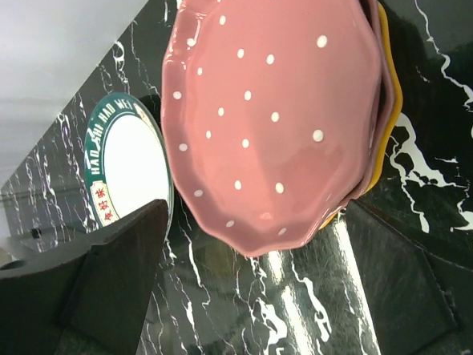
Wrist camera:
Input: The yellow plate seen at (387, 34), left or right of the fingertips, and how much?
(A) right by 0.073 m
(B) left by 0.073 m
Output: A
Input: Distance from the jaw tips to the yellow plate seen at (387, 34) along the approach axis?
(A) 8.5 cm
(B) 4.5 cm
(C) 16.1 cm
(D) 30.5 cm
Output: A
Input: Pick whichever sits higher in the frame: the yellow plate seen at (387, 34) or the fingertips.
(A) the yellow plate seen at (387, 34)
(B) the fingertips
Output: A
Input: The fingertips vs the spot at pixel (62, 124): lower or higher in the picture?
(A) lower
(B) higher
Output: A
